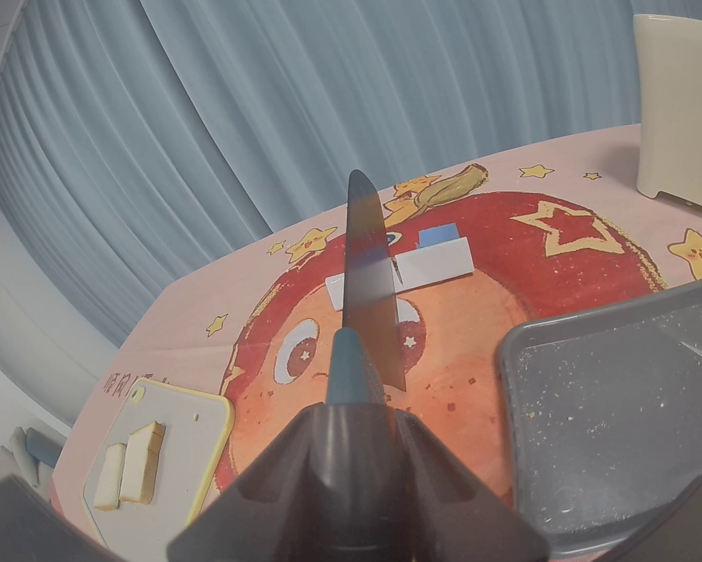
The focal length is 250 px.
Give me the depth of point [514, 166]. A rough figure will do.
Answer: It's roughly 27 cm from the lens.
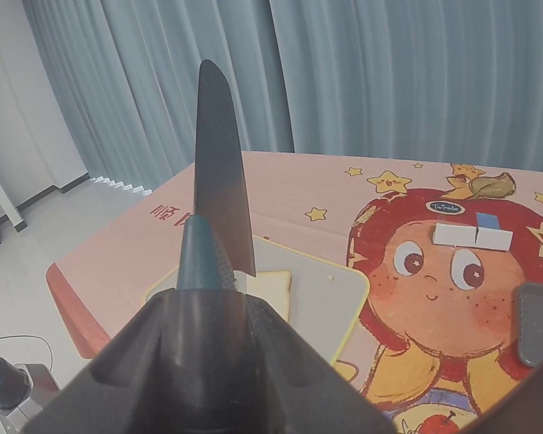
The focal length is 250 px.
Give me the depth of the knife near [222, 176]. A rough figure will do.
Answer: It's roughly 12 cm from the lens.
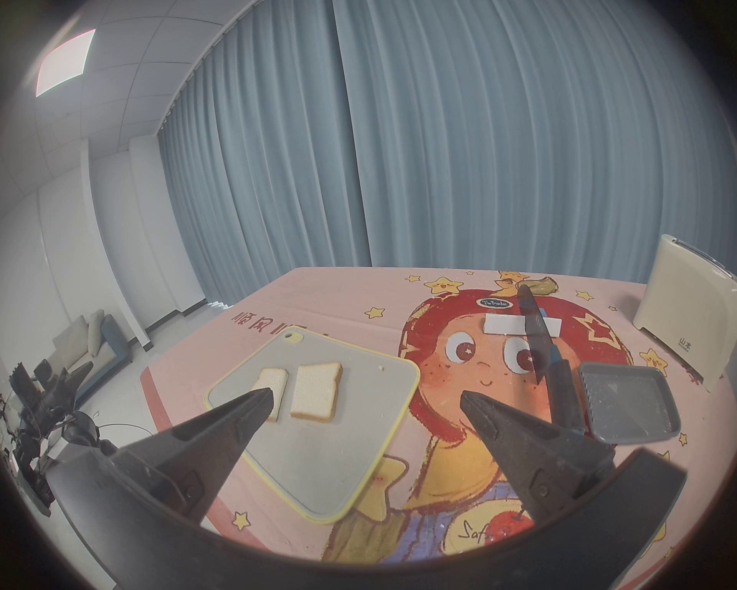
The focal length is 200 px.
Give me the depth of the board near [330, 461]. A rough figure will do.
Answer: It's roughly 15 cm from the lens.
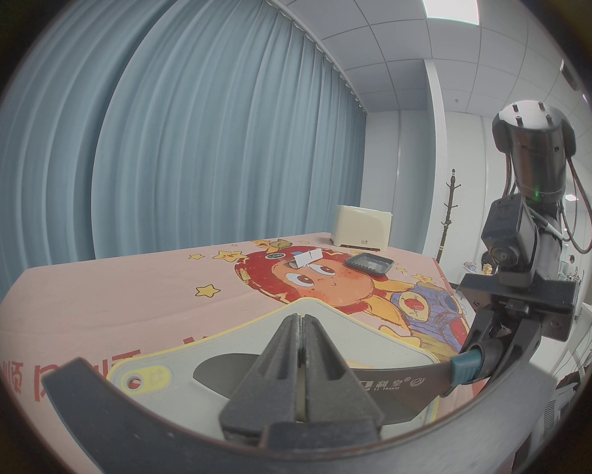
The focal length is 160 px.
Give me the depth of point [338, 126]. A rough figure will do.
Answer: It's roughly 179 cm from the lens.
